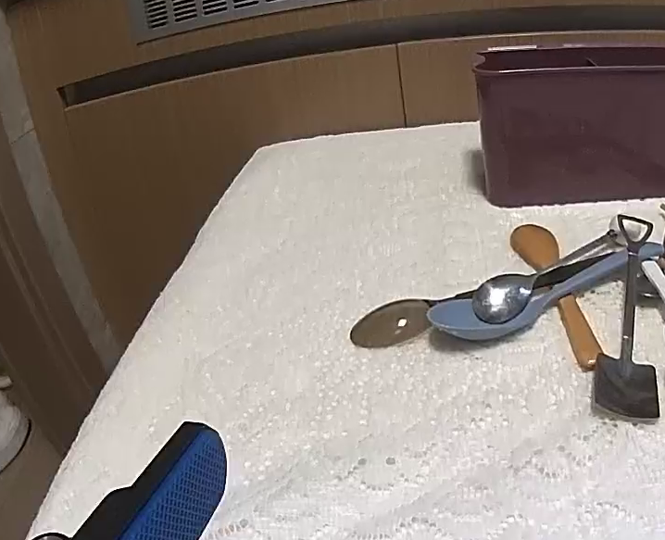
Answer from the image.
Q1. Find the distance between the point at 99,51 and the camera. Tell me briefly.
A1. The depth of the point at 99,51 is 0.629 m.

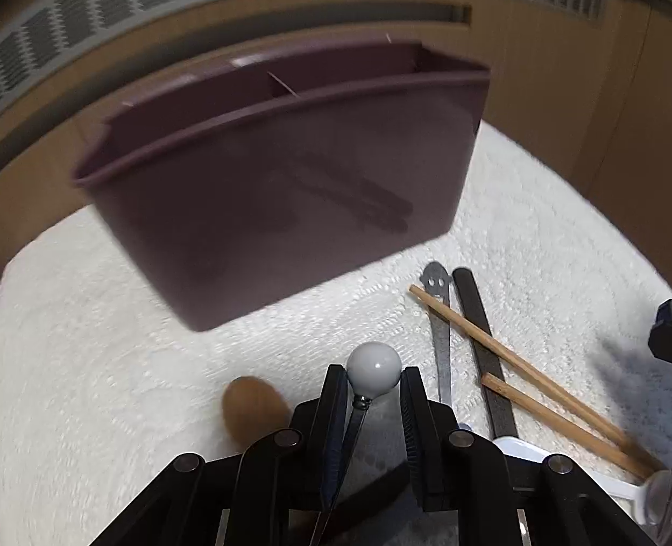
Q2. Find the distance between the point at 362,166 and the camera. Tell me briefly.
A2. The depth of the point at 362,166 is 0.128 m.

